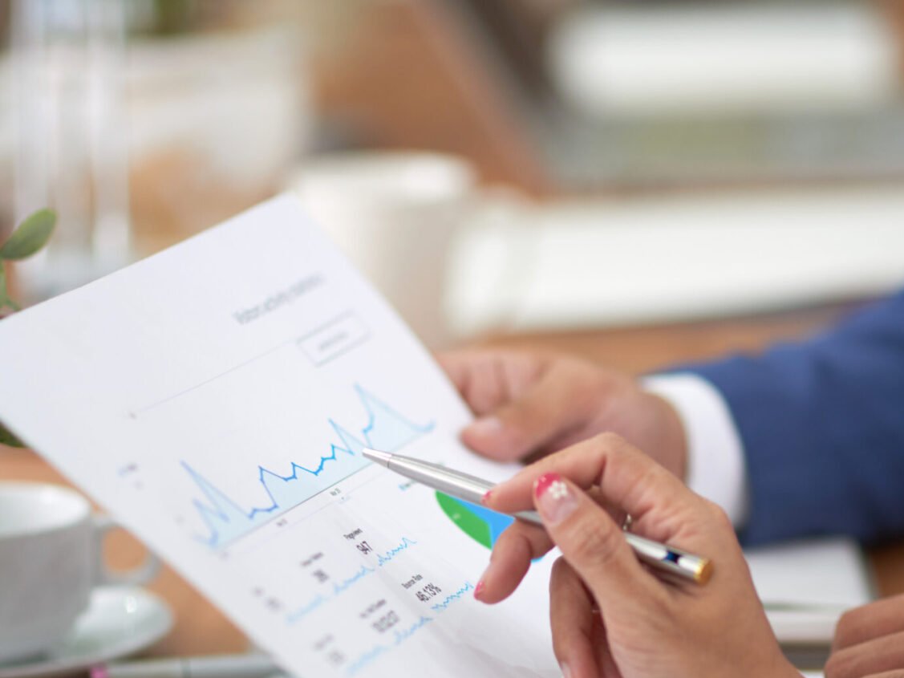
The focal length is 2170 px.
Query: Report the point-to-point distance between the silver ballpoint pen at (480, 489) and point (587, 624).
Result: 60 mm
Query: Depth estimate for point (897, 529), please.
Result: 1077 mm
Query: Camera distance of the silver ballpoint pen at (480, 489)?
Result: 755 mm
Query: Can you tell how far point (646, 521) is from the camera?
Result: 734 mm
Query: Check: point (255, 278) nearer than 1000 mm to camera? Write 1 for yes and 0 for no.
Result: 1
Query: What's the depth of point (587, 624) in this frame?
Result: 749 mm
